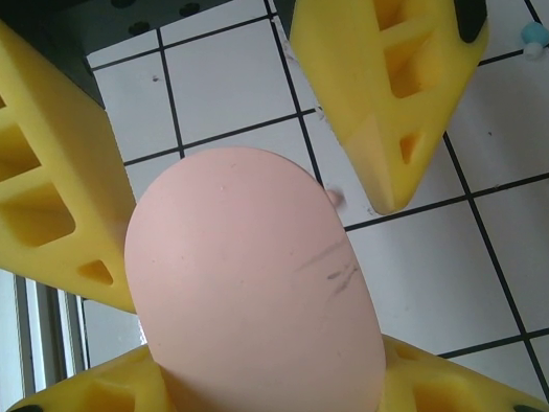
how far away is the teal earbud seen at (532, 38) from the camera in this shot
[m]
About 0.315 m
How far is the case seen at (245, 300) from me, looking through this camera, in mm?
About 69 mm
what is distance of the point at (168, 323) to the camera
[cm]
About 7.1 cm
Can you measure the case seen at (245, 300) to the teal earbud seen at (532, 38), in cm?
About 34.8 cm
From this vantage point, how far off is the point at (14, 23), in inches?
About 2.9 in
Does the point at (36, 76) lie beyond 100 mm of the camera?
No
